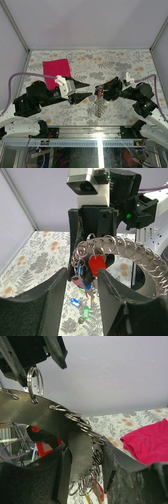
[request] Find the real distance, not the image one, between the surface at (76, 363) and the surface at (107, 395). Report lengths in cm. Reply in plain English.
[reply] About 25.8 cm, straight-line.
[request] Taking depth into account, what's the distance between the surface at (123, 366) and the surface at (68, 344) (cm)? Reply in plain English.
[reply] Approximately 30.6 cm.
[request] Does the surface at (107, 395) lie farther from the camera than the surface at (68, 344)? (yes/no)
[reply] yes
